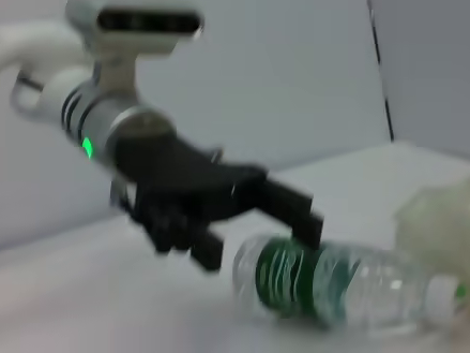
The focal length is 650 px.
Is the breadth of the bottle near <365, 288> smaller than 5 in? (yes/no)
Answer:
yes
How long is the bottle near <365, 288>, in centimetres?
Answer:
18.4
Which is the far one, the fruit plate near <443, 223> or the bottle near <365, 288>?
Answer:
fruit plate
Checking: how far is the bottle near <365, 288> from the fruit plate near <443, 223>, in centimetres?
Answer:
13.9
